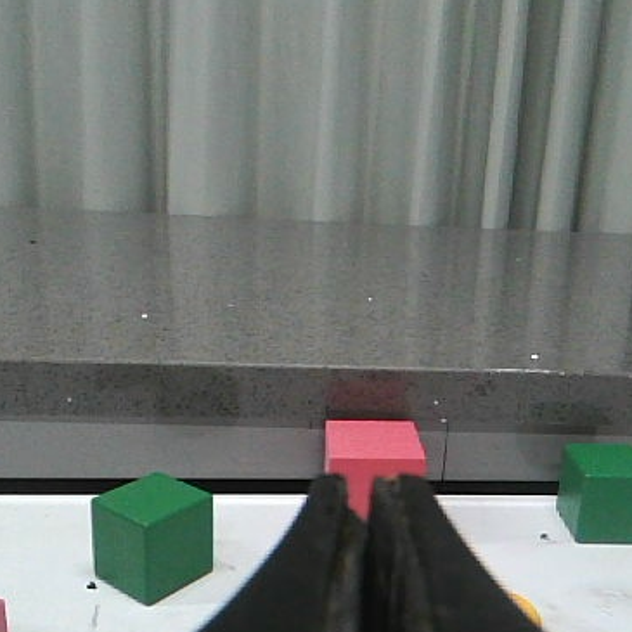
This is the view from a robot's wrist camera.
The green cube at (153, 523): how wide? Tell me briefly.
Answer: 0.065 meters
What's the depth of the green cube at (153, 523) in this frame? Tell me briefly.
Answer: Roughly 0.452 meters.
